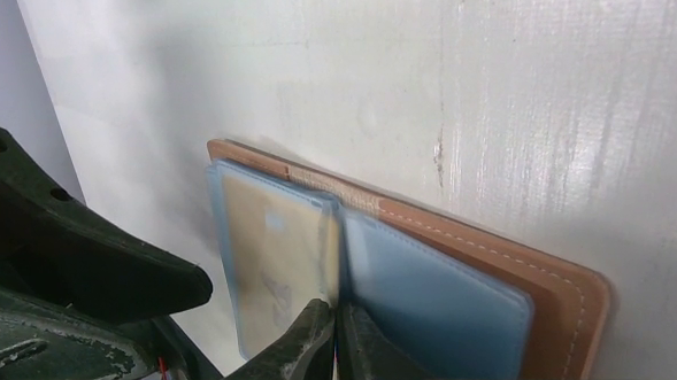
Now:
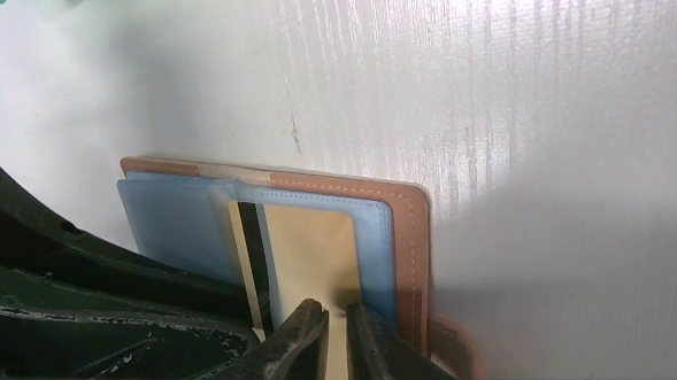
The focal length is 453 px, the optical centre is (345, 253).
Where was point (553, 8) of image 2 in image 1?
out of view
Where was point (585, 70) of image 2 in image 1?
out of view
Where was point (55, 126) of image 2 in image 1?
[150, 83]
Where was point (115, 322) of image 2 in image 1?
moved
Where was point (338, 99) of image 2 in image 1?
[522, 128]
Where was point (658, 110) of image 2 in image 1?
out of view
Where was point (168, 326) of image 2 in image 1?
moved
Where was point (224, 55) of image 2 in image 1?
[357, 34]
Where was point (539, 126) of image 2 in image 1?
out of view
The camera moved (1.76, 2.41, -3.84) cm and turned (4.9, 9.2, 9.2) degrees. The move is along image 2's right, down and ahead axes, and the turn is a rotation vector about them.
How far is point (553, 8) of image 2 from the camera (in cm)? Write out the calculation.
In image 1: out of view, so can't triangulate
Estimated depth ≈ 8.8 cm
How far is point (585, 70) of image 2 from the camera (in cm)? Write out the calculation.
In image 1: out of view, so can't triangulate
Estimated depth ≈ 8.9 cm
